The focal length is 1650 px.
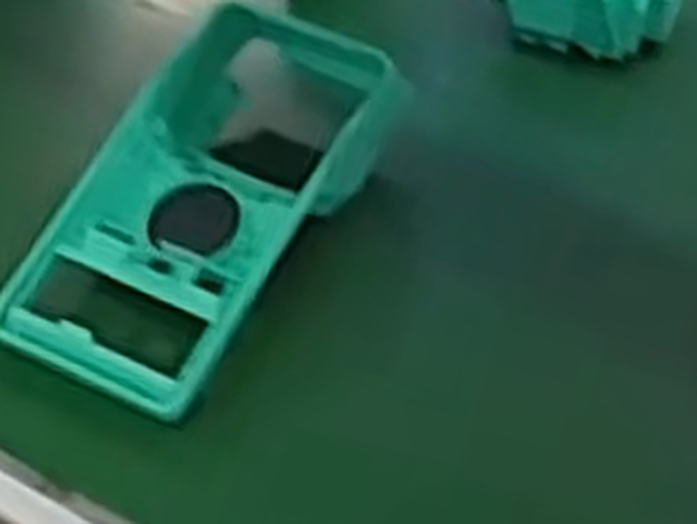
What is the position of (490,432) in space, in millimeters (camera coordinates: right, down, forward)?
(51, 61, 597)

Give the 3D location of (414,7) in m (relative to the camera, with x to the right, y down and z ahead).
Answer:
(0.032, -0.121, 0.782)

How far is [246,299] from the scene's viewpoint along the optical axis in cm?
58.3

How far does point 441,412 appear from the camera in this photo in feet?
1.987

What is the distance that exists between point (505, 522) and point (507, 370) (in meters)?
0.055

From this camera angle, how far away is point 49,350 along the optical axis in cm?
58.4

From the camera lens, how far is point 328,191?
61.5cm

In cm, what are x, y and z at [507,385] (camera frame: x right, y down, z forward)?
(5.7, 4.5, 60.0)

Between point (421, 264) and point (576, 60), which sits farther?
point (576, 60)

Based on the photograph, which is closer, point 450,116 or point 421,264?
point 421,264

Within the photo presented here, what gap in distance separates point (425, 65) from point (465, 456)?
209 mm

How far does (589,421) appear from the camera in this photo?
0.581 metres

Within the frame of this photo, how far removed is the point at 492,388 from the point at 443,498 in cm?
4.3

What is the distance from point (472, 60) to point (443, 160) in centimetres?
8.3

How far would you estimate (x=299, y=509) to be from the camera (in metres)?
0.614

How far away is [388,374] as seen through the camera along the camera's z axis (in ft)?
2.026

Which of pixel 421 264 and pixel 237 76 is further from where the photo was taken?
pixel 237 76

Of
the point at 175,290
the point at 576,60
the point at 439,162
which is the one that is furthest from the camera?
the point at 576,60

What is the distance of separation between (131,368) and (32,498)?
59mm

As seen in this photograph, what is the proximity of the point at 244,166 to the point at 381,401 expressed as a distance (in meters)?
0.130

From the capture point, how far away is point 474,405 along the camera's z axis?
60.2 cm

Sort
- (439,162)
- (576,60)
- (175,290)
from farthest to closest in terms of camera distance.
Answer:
(576,60) > (439,162) > (175,290)

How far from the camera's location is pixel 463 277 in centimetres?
62.9
